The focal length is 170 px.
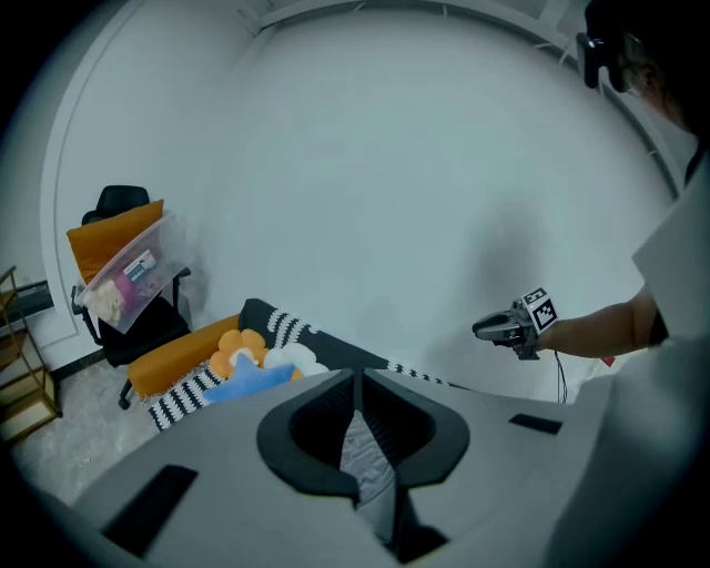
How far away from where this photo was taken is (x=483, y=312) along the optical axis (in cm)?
56.0

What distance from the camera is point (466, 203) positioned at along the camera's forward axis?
1.670ft

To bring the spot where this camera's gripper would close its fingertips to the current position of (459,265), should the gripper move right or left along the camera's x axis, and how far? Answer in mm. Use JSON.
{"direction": "right", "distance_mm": 374}

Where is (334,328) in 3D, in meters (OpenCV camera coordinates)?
(-0.097, 0.197, 0.743)

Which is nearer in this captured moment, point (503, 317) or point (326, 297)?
point (503, 317)

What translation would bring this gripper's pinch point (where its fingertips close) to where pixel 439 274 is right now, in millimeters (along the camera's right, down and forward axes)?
(303, -94, 473)

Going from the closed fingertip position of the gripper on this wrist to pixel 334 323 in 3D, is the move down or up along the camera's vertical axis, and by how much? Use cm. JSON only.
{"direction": "down", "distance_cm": 11.7}

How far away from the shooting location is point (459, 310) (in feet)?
1.919

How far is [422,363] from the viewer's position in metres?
0.664

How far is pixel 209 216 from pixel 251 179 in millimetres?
450

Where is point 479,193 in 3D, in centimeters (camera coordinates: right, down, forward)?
(45.4, -33.8, 48.7)

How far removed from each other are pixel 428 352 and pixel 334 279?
505 millimetres

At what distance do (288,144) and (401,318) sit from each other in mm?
951

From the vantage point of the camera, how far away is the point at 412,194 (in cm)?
55.4

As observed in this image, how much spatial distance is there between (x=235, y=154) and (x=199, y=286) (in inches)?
38.10

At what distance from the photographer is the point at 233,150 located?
718 millimetres

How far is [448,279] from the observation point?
1.894 ft

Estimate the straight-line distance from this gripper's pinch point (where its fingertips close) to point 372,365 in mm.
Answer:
642

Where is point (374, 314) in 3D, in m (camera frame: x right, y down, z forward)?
(0.076, 0.119, 0.680)

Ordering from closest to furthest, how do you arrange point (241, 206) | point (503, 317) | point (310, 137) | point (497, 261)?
point (503, 317), point (497, 261), point (310, 137), point (241, 206)

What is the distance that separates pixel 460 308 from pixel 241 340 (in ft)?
3.251

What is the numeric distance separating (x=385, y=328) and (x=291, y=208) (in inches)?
26.49

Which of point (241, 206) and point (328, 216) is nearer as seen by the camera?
point (328, 216)

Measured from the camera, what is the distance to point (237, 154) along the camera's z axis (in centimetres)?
71.5

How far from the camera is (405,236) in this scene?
591mm

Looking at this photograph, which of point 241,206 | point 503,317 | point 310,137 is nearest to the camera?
point 503,317
